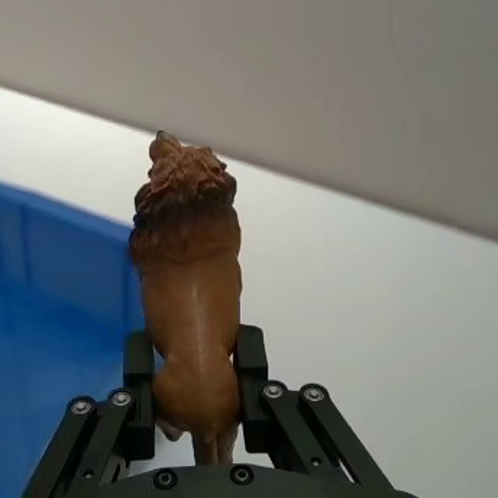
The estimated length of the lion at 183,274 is 0.080 m.
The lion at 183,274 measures 0.028 m across.
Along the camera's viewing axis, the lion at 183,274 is 0.163 m out.
